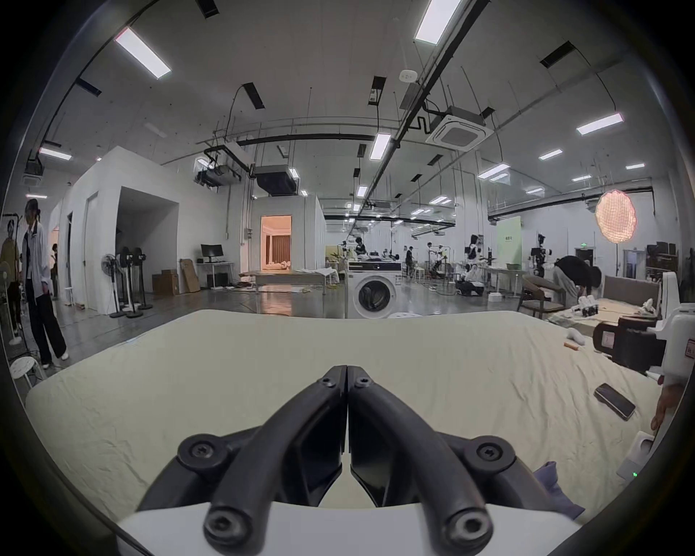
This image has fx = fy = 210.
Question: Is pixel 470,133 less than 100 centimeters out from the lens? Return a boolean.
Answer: False

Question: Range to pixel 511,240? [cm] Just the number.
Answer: 434

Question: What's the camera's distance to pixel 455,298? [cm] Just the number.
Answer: 446

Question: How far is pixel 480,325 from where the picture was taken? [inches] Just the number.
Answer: 33

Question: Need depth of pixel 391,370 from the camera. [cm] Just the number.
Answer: 52

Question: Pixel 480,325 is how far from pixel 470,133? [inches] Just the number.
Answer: 149

